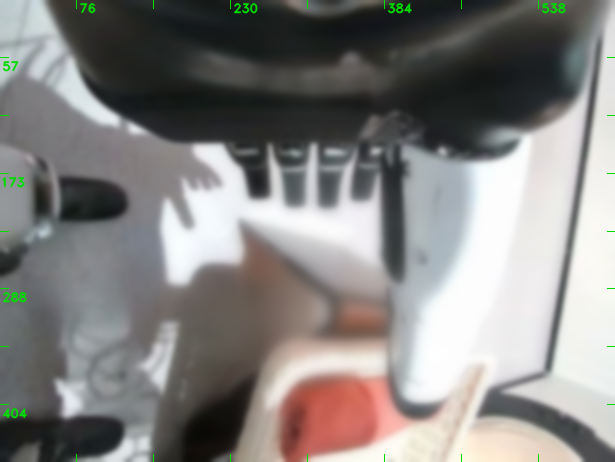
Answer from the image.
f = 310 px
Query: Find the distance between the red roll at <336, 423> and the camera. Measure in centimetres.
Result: Its depth is about 31.1 cm.
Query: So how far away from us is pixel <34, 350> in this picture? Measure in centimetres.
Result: Roughly 50.5 cm.
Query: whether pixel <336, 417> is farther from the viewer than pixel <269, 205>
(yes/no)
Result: no
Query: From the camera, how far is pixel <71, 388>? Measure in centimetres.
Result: About 53.4 cm.
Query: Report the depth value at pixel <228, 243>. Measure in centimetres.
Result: I'd say 63.1 cm.
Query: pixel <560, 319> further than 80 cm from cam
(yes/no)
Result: yes
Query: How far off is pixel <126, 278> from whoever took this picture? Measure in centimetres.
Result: The camera is 55.1 cm from pixel <126, 278>.
